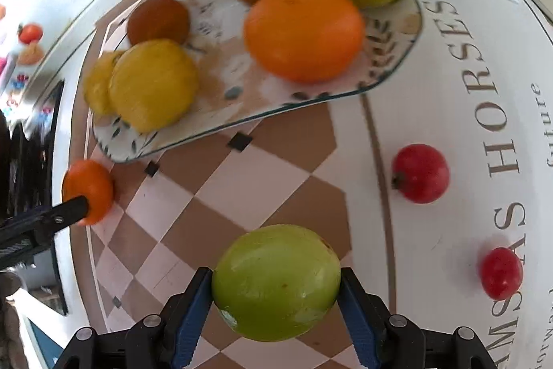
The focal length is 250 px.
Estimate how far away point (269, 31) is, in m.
0.096
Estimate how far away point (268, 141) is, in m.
0.151
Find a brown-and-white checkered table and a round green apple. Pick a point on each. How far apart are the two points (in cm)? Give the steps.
Brown-and-white checkered table: at (212, 217), depth ≈ 16.4 cm
Round green apple: at (276, 283), depth ≈ 8.7 cm
Offset in the image plane ≈ 4.8 cm
Depth offset = 16.4 − 8.7 = 7.7 cm
Total distance = √(offset in the image plane² + depth offset²) = √(4.8² + 7.7²) = 9.1 cm
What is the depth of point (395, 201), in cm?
12.7
